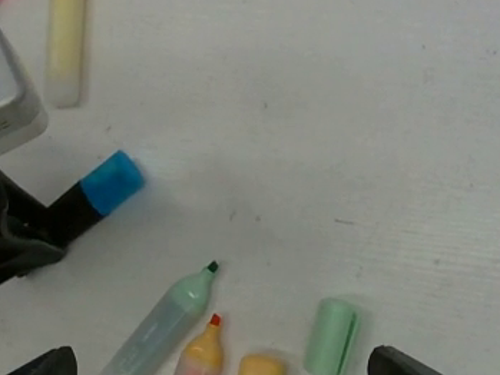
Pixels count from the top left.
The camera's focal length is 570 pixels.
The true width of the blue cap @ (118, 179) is 0.025 m.
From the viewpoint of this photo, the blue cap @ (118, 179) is 0.333 m away.
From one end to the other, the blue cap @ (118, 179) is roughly 0.036 m.
